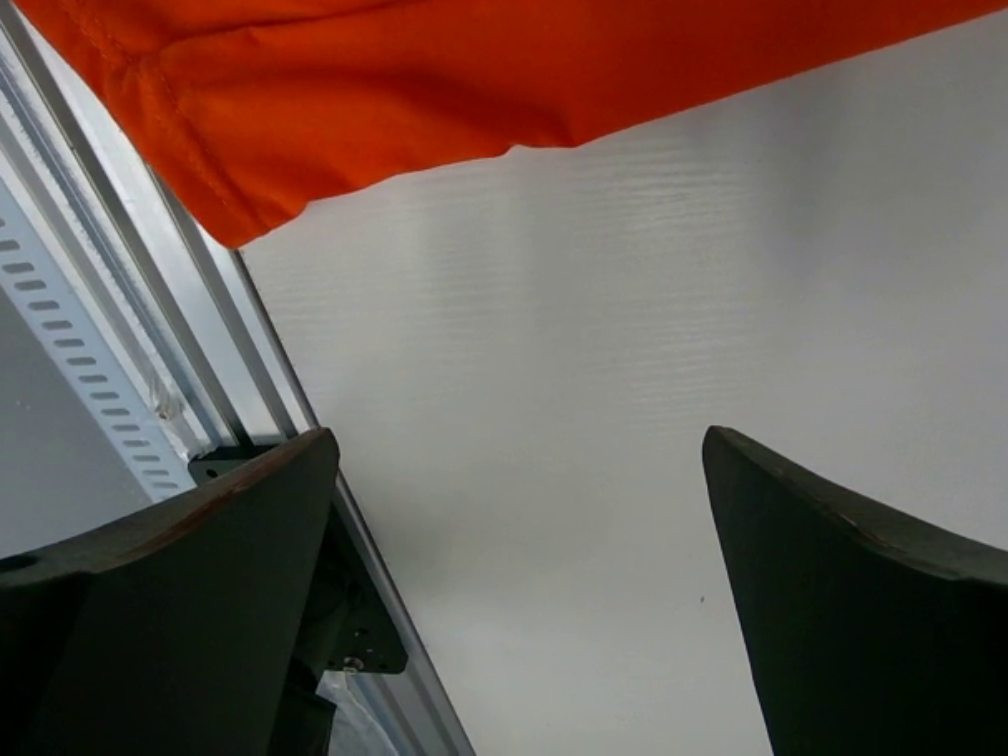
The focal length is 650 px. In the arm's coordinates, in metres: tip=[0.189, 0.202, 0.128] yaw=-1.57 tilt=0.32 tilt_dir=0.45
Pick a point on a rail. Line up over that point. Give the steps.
Rail: pixel (107, 291)
Spot straight below the gripper: (565, 239)
Offset right in the picture ~ -0.208 m
Offset up in the picture ~ -0.037 m
Picture right, in the arm's axes = (cos(yaw), sin(yaw)) = (cos(-1.57), sin(-1.57)) = (0.001, -1.000)
Picture up, in the arm's axes = (-sin(yaw), cos(yaw)) = (1.000, 0.001)
Move = offset right * picture right + offset up * picture up = -0.208 * (0.001, -1.000) + (-0.037) * (1.000, 0.001) = (-0.037, 0.208) m
Target = tip + move = (0.189, 0.202) + (-0.037, 0.208) = (0.152, 0.410) m
Distance to move = sqrt((-0.037)**2 + 0.208**2) = 0.211 m
Already lined up (within 0.02 m)? 0.211 >= 0.02, so no
